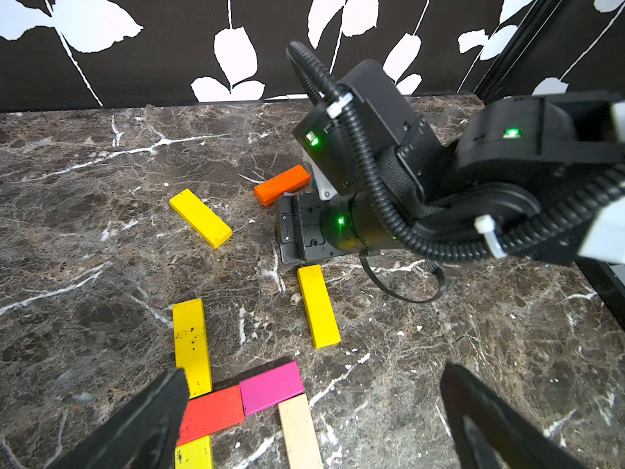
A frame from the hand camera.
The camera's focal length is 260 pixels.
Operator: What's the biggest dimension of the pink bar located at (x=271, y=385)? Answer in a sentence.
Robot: I'd say 5.9 cm.
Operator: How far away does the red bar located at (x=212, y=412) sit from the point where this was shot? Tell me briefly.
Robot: 24.5 cm.
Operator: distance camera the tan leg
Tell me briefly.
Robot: Close to 25.0 cm.
